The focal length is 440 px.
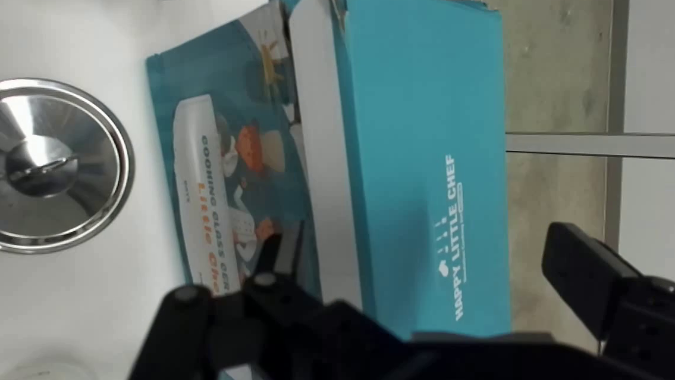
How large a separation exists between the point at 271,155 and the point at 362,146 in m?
0.050

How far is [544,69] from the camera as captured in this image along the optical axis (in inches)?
87.10

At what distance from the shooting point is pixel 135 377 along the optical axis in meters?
0.084

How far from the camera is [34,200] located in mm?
248

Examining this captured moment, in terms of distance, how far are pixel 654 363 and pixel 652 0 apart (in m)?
3.230

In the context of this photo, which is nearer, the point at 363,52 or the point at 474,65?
the point at 363,52

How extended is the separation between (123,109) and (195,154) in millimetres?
64

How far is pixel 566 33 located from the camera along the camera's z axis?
232.4 centimetres

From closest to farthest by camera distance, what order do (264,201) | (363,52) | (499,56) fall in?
(363,52) → (264,201) → (499,56)

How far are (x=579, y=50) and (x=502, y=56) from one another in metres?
2.644

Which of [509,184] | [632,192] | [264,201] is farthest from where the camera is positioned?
[632,192]

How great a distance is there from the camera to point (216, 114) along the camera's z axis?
22.4cm

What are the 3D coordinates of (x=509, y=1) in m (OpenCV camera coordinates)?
(0.769, -0.841, 1.937)

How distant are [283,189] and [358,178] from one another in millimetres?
42

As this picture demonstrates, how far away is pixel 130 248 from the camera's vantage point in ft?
0.931

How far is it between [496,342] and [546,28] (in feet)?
8.099

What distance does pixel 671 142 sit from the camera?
51.24 inches

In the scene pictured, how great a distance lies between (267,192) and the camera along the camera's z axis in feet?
0.661

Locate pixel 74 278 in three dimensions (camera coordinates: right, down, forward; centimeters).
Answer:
(-15.8, 5.3, 26.4)

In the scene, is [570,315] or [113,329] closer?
[113,329]

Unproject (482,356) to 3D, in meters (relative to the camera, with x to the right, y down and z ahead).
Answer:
(0.031, 0.035, 0.092)

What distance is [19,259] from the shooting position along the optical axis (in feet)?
0.808

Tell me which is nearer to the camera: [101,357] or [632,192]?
[101,357]
